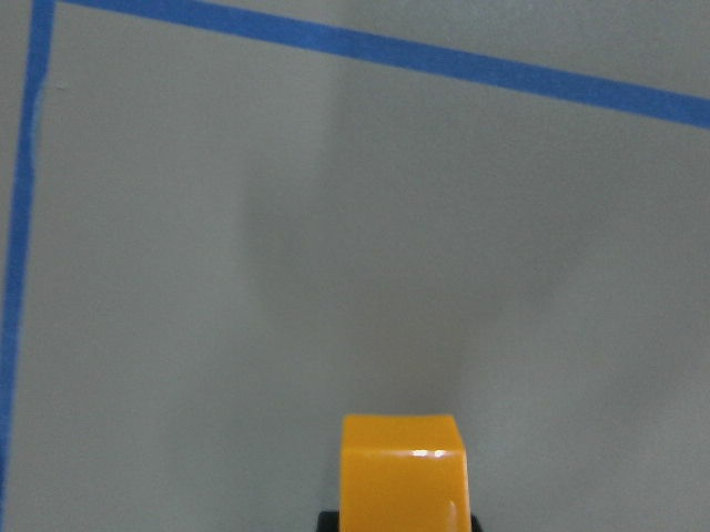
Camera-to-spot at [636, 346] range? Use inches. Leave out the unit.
7.8

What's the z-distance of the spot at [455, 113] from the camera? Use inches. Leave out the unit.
7.6

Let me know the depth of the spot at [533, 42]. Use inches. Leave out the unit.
7.3

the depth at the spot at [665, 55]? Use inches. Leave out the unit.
7.2

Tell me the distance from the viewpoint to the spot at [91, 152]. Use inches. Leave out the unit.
8.3

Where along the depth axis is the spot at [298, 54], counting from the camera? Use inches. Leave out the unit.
7.7

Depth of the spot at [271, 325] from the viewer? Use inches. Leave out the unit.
8.4

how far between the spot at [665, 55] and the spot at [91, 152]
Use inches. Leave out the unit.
8.7

